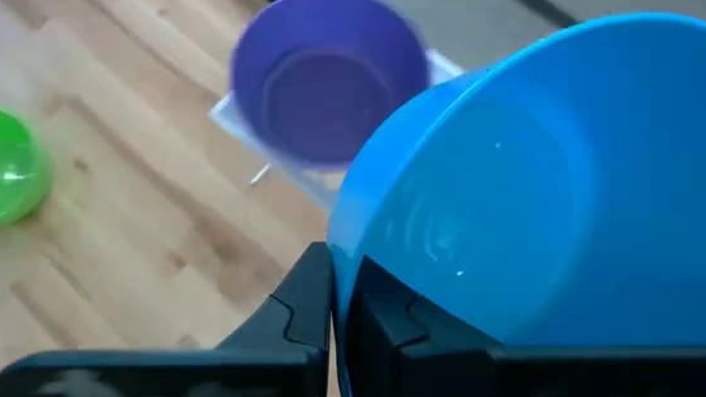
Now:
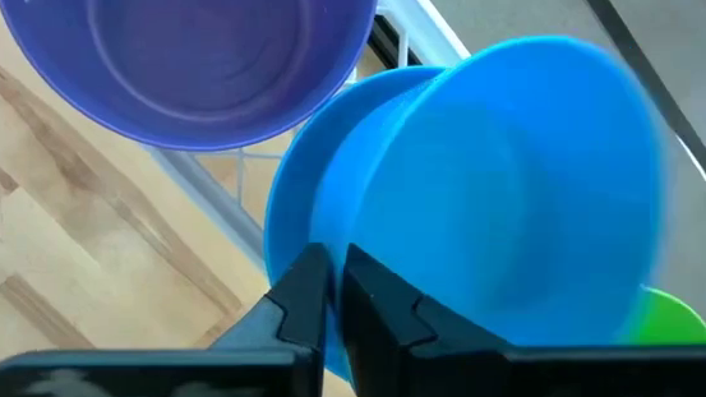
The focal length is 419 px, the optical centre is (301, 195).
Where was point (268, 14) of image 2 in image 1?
[360, 103]
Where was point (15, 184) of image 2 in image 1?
[186, 265]
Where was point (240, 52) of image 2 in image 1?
[346, 127]
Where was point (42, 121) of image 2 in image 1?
[202, 218]
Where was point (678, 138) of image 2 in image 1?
out of view
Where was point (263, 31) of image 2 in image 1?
[358, 112]
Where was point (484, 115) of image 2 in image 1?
[509, 122]
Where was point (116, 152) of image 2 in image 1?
[253, 233]
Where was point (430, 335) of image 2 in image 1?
on the gripper
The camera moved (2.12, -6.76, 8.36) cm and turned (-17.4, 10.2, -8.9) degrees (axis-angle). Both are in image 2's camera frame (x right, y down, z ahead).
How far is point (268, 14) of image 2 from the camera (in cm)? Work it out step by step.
Same point in image 1: (360, 103)
Lens distortion: small
Corrected for the turn = (360, 103) rotated by (17.4, -10.2, 8.9) degrees = (313, -36)
Disparity in y = -36 - 14 = -50 px
Pixels from centre = -36 - 195 = -231 px
Depth = (focal length * move down - pixels from centre * move ahead) / disparity = (419 * (-6.76) - (-231) * 8.36) / (-50) = (-2832.44 - (-1931.16)) / (-50) = -901.28 / (-50) = 18.0 cm
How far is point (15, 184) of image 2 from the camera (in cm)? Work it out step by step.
Same point in image 1: (186, 265)
Lens distortion: small
Corrected for the turn = (186, 265) rotated by (17.4, -10.2, 8.9) degrees = (100, 111)
Disparity in x = 100 - 15 = 85 px
Pixels from centre = 100 - 301 = -201 px
Depth = (focal length * move right - pixels from centre * move ahead) / disparity = (419 * 2.12 - (-201) * 8.36) / 85 = (888.28 - (-1680.36)) / 85 = 2568.64 / 85 = 30.2 cm
